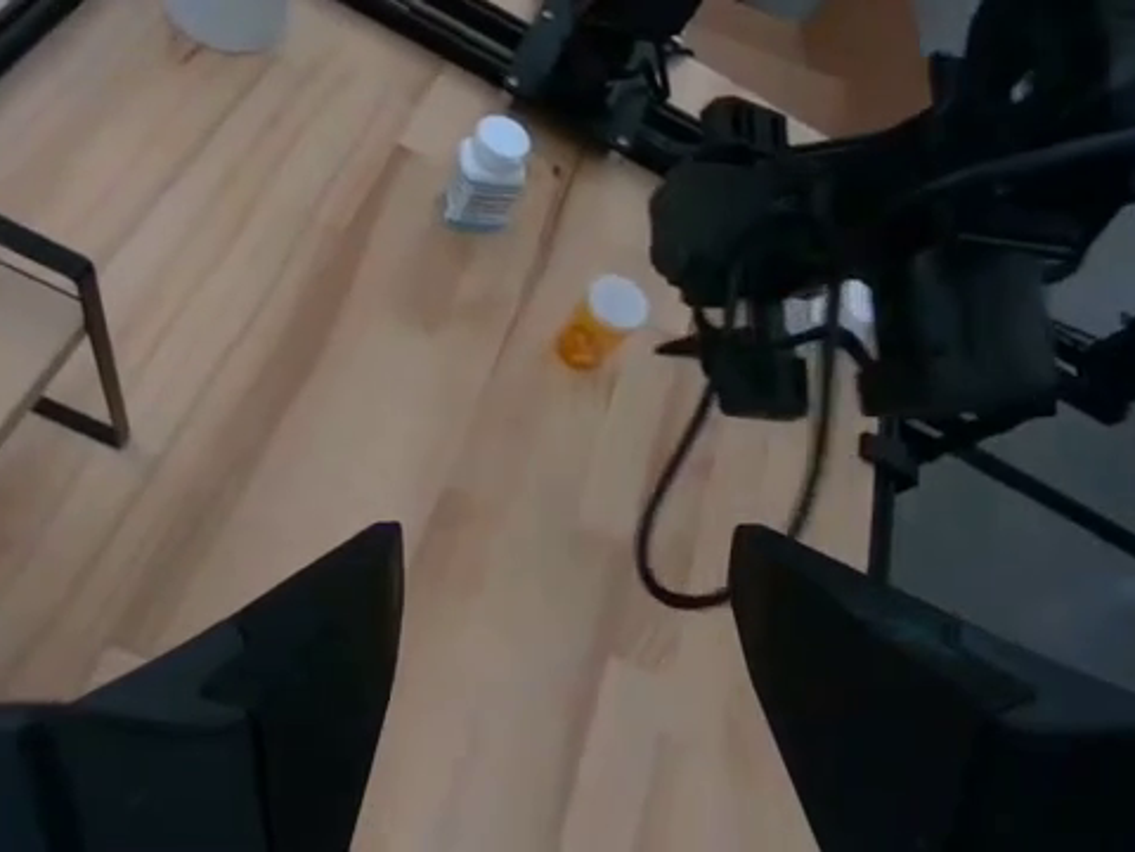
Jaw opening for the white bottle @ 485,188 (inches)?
About 2.0 inches.
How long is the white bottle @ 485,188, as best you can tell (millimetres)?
About 85 millimetres.
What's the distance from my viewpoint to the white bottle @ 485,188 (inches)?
About 21.8 inches.
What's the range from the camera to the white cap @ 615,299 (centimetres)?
About 53.2 centimetres.
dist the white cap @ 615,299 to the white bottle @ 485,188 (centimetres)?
About 12.6 centimetres.
